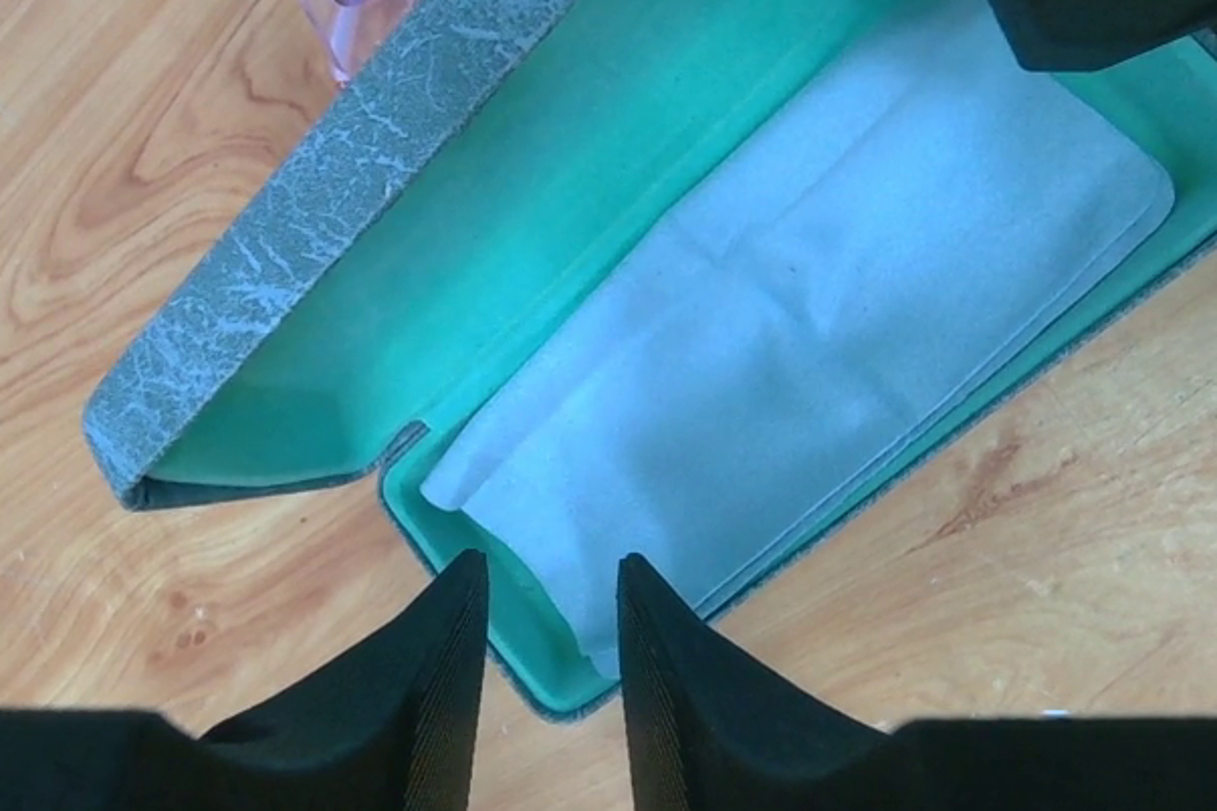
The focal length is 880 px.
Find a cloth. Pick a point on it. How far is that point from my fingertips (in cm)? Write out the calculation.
Where the fingertips would meet: pixel (550, 569), depth ≈ 14.9 cm
Cloth: pixel (933, 200), depth ≈ 15.5 cm
Forward = object depth - fingertip depth = 15.5 - 14.9 = 0.6 cm
Right of the fingertips ≈ 6.8 cm
Down from the fingertips ≈ -6.5 cm
Straight-line distance = sqrt(forward^2 + right^2 + down^2) = sqrt(0.6^2 + 6.8^2 + (-6.5)^2) = 9.4 cm
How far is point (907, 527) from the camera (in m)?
0.167
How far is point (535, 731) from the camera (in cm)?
19.8
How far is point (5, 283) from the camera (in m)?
0.239
